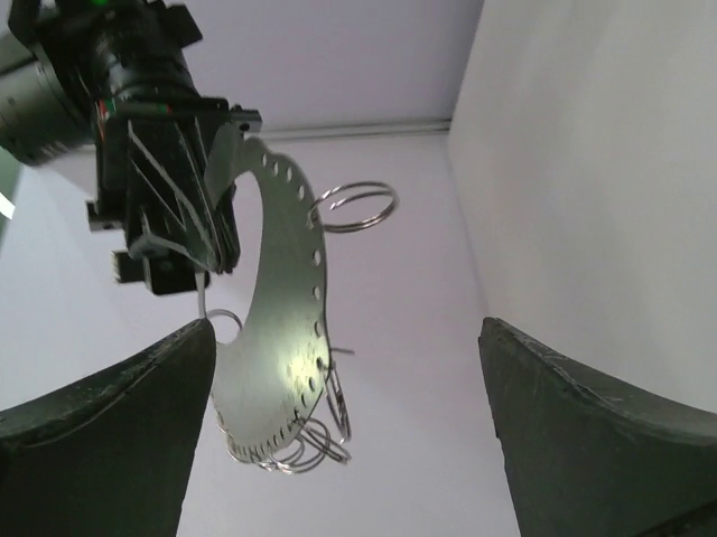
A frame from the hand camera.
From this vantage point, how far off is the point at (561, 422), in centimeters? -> 9.2 centimeters.
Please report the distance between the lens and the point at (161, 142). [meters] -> 0.211 meters.
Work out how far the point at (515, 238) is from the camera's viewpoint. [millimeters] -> 738 millimeters.
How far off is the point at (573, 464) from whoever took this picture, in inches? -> 3.5 inches.
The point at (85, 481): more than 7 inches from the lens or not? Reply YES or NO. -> NO.
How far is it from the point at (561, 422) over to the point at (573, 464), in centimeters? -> 0.8 centimeters.
